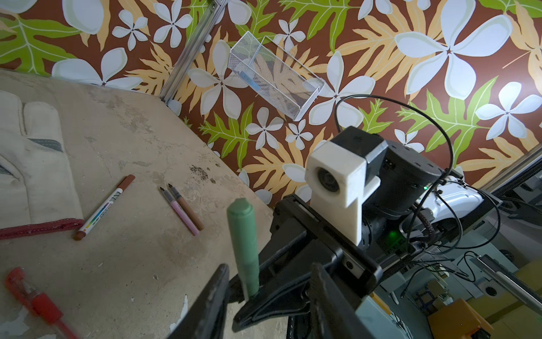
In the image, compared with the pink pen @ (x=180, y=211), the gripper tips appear lower.
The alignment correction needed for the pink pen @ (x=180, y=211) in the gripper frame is 6.9 inches to the left and 6.2 inches down.
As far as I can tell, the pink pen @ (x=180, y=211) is 15.0 inches from the camera.
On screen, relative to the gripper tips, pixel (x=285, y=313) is lower.
